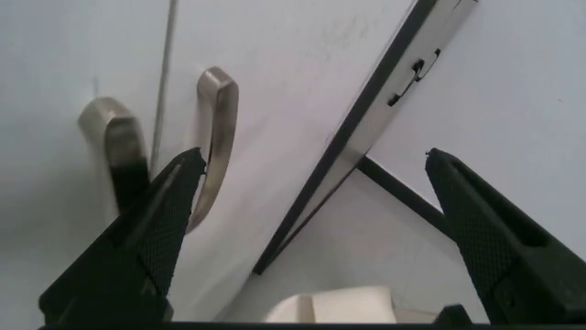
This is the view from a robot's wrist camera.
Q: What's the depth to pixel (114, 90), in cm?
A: About 11 centimeters.
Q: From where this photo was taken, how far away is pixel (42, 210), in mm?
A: About 102 millimeters.
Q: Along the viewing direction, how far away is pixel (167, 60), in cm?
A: Around 12 centimeters.
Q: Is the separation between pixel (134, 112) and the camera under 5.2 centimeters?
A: No.
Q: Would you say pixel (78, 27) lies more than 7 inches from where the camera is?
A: No.
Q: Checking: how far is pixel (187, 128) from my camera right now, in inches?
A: Somewhere near 6 inches.
